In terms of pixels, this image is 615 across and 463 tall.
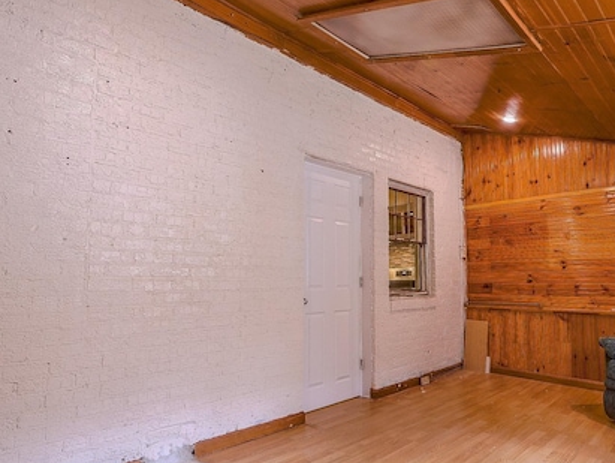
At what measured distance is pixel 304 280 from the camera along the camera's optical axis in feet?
12.5

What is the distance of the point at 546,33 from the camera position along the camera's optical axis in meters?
2.63

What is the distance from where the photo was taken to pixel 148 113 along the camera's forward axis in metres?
2.91

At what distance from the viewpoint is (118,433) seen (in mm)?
2592

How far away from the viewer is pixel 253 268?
3339 mm

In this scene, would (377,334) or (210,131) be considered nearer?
(210,131)

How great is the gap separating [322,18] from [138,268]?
2.05m

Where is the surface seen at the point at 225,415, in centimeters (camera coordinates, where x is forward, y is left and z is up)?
(306, 56, -128)

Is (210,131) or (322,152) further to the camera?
(322,152)

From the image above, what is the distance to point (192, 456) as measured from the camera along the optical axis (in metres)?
2.85

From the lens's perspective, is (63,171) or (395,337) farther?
(395,337)

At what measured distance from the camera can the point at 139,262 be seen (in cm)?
277

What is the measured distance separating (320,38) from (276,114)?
698 mm

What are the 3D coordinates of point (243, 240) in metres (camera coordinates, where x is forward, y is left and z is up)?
(3.30, 0.46, -0.07)

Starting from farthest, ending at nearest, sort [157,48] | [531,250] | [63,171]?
[531,250] > [157,48] > [63,171]

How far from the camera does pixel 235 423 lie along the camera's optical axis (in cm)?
311

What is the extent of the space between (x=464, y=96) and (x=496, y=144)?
1470 millimetres

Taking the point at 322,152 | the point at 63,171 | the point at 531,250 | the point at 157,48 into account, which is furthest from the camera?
the point at 531,250

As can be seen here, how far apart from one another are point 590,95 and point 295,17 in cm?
234

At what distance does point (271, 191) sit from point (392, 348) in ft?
6.95

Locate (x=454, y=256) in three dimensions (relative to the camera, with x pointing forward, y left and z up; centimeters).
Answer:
(541, -185, -32)

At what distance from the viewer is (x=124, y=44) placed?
2859 millimetres

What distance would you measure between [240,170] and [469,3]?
5.96 ft
